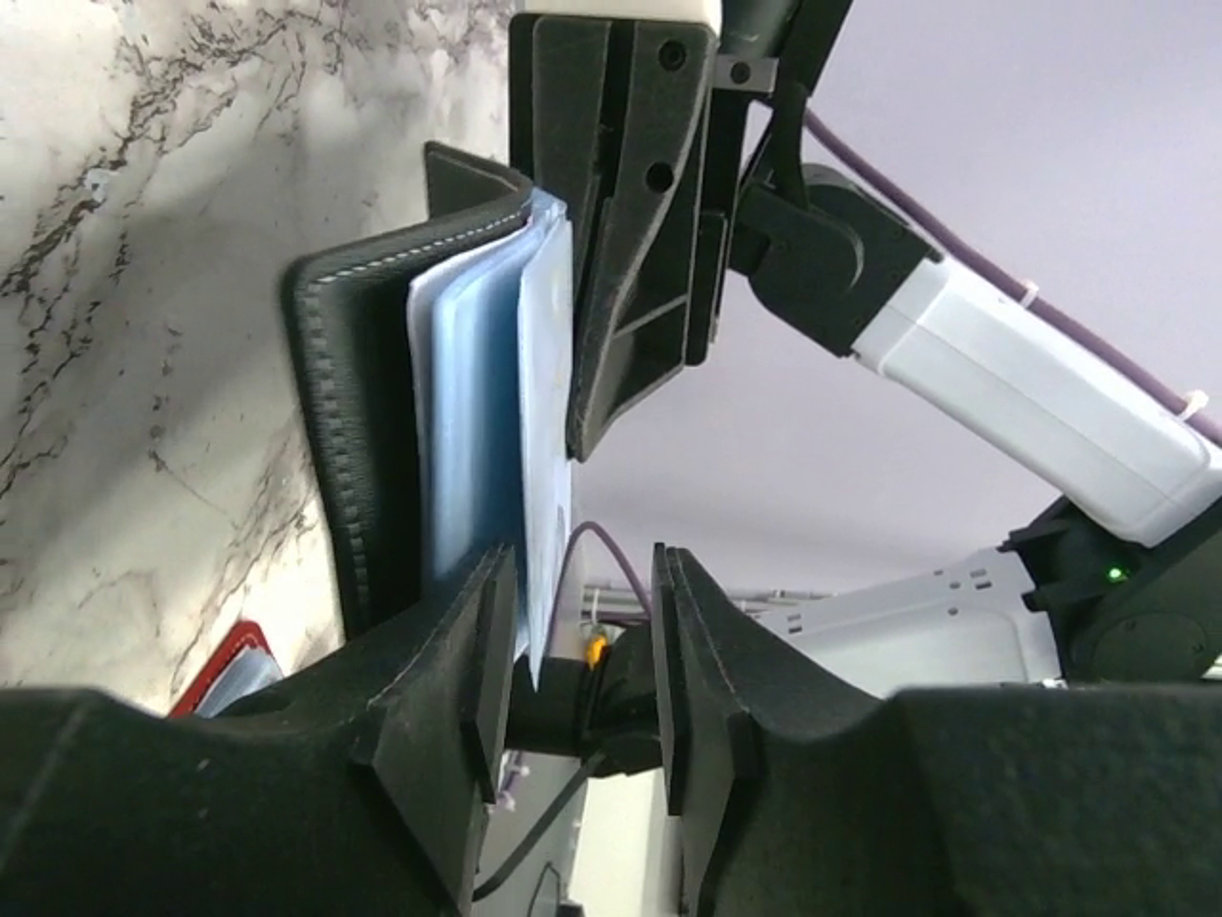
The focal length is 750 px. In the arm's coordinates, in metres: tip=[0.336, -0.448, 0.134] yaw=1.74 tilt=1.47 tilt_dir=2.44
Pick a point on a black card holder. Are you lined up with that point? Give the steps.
Black card holder: pixel (340, 295)
Spot straight below the gripper: (69, 541)
Offset right in the picture ≈ -0.041 m (measured parallel to the ground, though from here the point appears right of the landing spot)
Offset up in the picture ≈ 0.051 m
Picture right, in the arm's axes = (cos(yaw), sin(yaw)) = (cos(1.74), sin(1.74)) = (-0.168, 0.986)
Picture up, in the arm's axes = (-sin(yaw), cos(yaw)) = (-0.986, -0.168)
Move = offset right · picture right + offset up · picture up = -0.041 · (-0.168, 0.986) + 0.051 · (-0.986, -0.168) = (-0.043, -0.049) m
Goal = tip + move = (0.336, -0.448) + (-0.043, -0.049) = (0.293, -0.497) m
Length of the move = √((-0.043)² + (-0.049)²) = 0.065 m
Lined up (within 0.02 m)? 0.065 ≥ 0.02, so no
